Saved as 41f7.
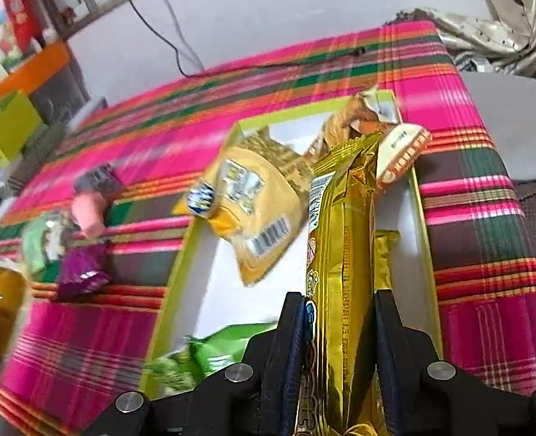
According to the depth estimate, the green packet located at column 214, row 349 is 16 centimeters from the camera.
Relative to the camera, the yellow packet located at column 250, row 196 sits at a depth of 24 centimeters.
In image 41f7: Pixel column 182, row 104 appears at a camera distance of 55 centimeters.
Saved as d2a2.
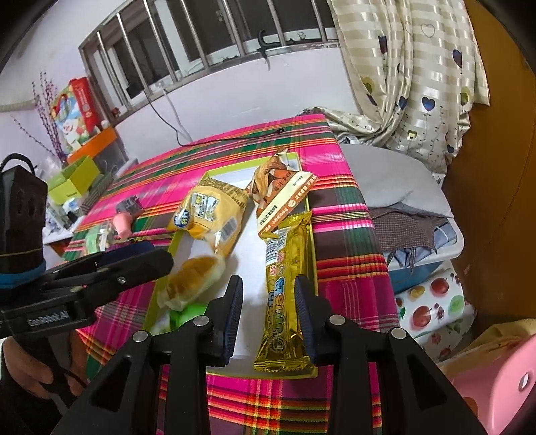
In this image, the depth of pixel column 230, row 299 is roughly 10 centimeters.
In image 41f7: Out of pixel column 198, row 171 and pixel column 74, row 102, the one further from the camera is pixel column 74, row 102.
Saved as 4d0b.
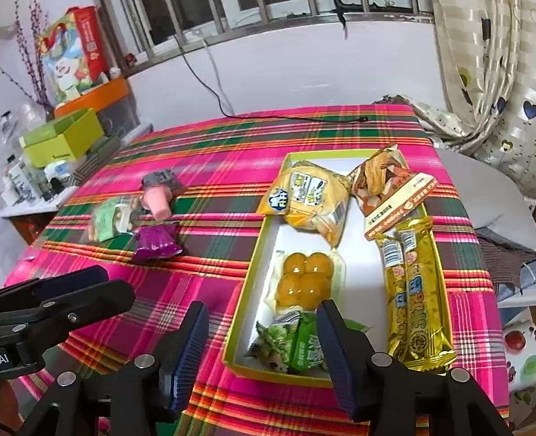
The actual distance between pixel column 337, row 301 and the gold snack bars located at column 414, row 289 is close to 7 centimeters.
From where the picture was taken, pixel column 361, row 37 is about 60 centimeters away.
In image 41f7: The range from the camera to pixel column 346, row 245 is 12 centimeters.
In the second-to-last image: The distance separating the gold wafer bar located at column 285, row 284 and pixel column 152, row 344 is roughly 9 centimeters.
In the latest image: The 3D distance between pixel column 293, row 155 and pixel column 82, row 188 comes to 54 centimeters.
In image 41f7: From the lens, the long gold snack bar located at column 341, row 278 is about 11 centimeters away.
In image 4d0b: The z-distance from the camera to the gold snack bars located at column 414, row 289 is 16 centimeters.
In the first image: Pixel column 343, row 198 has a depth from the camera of 13 centimeters.
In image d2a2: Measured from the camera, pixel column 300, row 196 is 20 centimeters away.
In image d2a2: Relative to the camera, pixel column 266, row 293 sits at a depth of 18 centimeters.
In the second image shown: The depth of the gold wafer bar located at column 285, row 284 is 14 centimeters.
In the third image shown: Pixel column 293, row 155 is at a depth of 36 centimeters.
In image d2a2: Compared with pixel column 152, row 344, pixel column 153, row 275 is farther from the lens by 5 centimeters.
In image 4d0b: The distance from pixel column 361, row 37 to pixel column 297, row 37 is 18 centimeters.
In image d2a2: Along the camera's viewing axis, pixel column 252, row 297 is 19 centimeters out.
